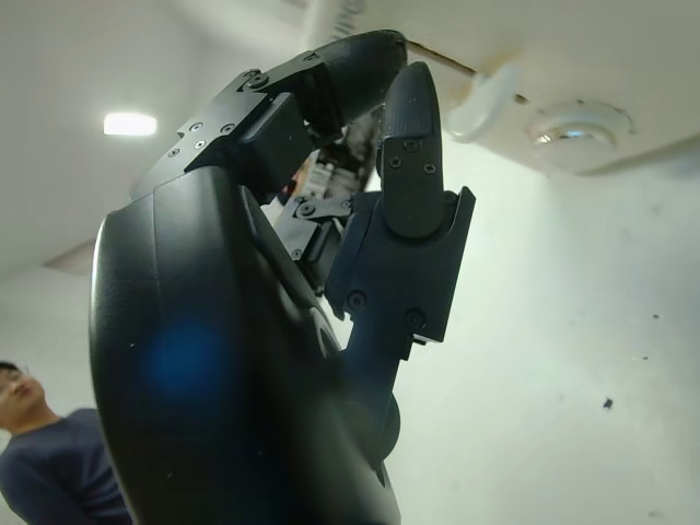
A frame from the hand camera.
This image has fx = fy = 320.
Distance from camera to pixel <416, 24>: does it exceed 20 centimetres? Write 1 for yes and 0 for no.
0
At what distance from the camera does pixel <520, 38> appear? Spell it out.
ten centimetres
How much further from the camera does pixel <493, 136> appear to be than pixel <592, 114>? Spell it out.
three centimetres
